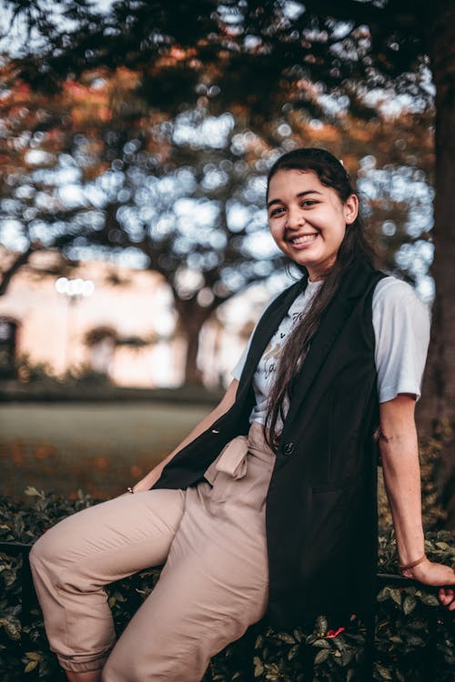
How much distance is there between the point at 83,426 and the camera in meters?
12.7

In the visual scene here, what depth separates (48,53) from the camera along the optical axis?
13.5 feet

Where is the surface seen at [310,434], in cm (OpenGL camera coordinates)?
(24, -26, -179)

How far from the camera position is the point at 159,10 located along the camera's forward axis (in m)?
3.94

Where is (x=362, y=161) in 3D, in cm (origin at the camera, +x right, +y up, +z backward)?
(254, 338, -1185)

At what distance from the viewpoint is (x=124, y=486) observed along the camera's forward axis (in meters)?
7.18

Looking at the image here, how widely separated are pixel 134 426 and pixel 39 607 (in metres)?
11.2

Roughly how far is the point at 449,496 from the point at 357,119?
318 cm

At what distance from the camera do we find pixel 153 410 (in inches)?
693

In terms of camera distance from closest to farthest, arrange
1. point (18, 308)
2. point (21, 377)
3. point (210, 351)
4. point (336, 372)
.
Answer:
point (336, 372) → point (21, 377) → point (18, 308) → point (210, 351)

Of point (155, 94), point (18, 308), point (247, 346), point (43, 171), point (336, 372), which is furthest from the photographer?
point (18, 308)

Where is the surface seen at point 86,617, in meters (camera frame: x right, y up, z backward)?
(-0.41, -0.81, -1.83)

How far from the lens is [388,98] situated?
5.18 metres

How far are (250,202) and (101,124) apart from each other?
4.49 meters

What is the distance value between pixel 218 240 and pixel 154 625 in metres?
16.5

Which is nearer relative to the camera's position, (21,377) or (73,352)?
(21,377)

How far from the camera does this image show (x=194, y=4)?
3930 mm

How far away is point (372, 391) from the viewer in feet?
5.95

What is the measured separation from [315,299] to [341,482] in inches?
23.8

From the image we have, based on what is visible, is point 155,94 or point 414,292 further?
point 155,94

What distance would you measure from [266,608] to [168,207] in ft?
50.8

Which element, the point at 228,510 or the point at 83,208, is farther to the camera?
the point at 83,208

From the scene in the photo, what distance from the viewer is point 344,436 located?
1784mm
